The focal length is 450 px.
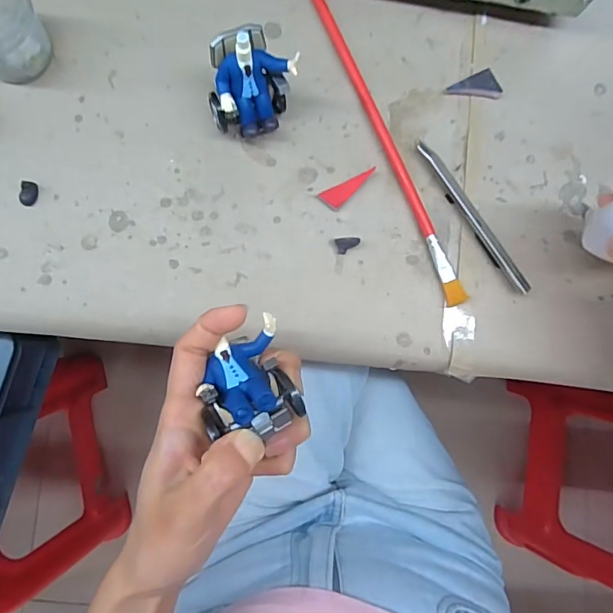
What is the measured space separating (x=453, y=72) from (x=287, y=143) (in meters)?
0.132

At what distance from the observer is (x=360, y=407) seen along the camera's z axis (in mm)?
451

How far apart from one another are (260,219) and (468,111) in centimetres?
16.8

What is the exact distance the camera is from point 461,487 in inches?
18.33

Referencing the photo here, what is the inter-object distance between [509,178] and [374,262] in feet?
0.380

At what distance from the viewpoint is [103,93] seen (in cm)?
30.6

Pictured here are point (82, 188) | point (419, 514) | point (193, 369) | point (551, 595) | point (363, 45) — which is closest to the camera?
point (193, 369)

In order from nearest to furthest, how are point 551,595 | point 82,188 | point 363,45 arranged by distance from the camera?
point 82,188
point 363,45
point 551,595

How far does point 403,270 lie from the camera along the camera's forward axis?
0.315 m

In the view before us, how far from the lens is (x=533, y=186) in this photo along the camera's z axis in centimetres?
33.2

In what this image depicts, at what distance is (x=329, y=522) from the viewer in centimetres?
40.8

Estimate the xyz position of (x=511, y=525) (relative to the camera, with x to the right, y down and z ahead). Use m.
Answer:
(0.438, 0.470, 1.020)

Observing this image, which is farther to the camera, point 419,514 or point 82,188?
point 419,514

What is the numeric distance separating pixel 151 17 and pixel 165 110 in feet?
0.235

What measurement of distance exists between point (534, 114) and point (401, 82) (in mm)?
99

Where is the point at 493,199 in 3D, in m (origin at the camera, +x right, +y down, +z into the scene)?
(0.131, -0.076, 0.327)

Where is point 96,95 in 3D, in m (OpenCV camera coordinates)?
(-0.148, -0.149, 0.305)

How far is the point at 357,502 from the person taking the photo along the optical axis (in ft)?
1.333

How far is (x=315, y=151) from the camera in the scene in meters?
0.318

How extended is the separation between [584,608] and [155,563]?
1239 millimetres

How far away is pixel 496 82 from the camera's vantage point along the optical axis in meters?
0.331

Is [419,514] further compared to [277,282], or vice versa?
[419,514]

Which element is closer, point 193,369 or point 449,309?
point 193,369
